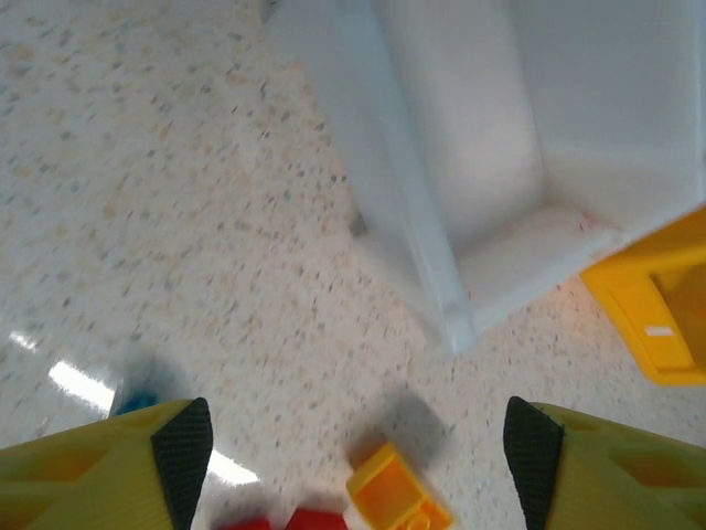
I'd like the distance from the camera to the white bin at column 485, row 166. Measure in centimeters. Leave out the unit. 21.2
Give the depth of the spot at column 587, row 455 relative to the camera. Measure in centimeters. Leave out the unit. 6.5
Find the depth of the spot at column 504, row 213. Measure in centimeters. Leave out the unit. 22.6
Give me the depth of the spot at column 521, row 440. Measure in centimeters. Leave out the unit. 8.5
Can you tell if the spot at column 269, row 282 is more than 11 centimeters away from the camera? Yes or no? yes
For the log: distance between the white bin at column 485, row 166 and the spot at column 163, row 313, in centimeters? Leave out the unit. 16.4
